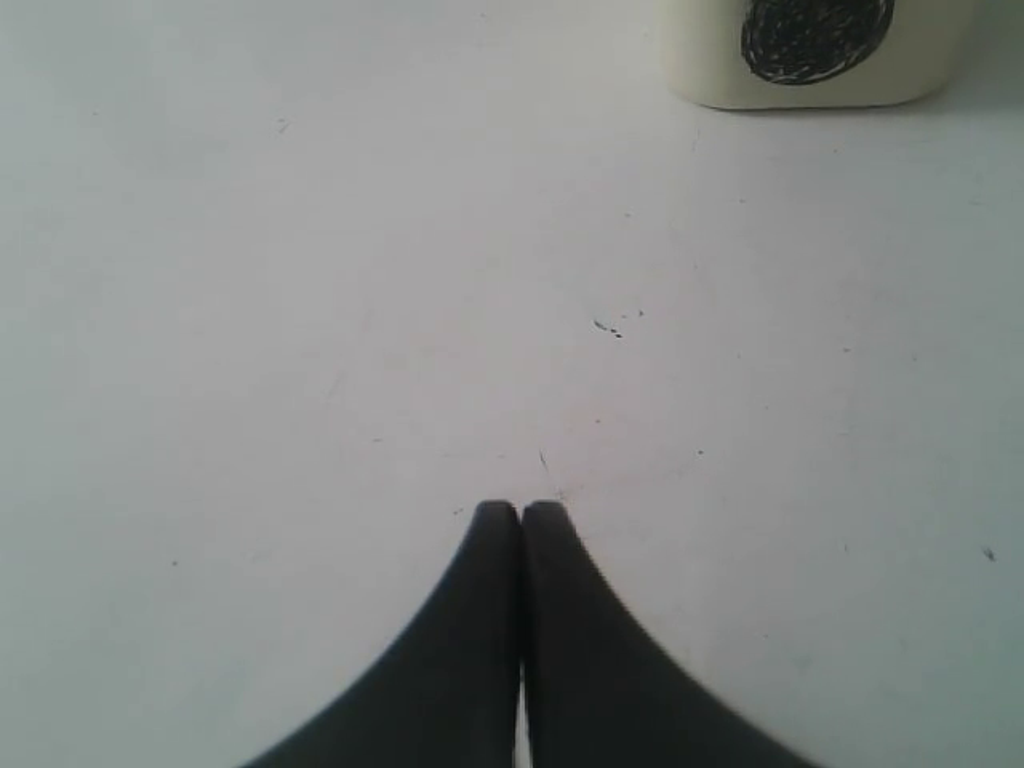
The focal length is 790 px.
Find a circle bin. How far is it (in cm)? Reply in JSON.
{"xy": [816, 53], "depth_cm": 38.7}
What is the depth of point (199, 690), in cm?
23.3
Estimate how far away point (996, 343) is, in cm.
30.0
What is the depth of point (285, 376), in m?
0.321
